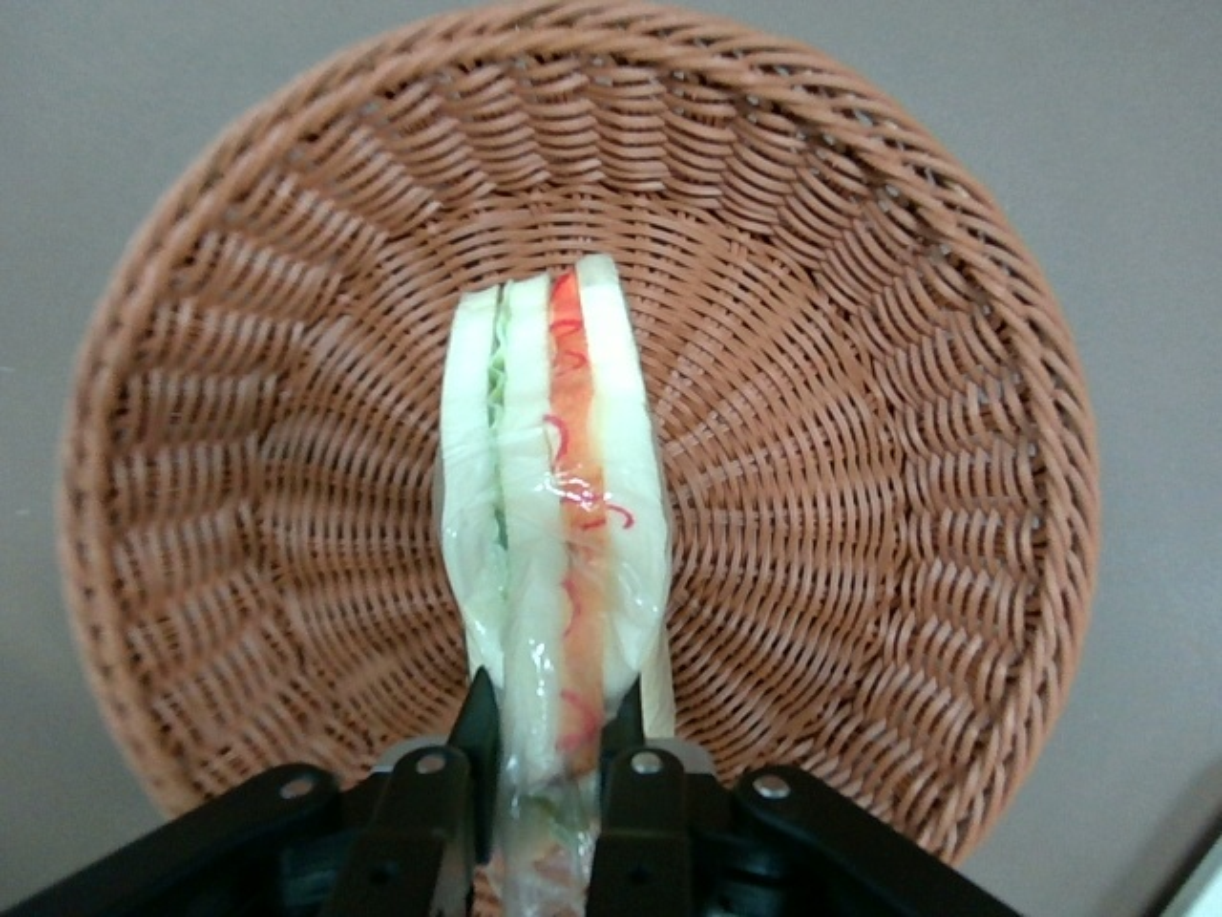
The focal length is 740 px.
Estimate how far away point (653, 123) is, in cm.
21.0
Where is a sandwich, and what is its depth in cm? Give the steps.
Pixel: (556, 518)
Endpoints: (459, 607), (668, 571)
Size in pixels = sqrt((668 - 459)^2 + (607 - 571)^2) = 212 px
Real size ≈ 4.5 cm
Depth = focal length * real size / size in pixels = 740 * 4.5 / 212 = 15.7 cm
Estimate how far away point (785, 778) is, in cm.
11.0
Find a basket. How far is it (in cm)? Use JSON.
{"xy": [879, 480], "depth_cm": 24.6}
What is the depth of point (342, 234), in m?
0.226
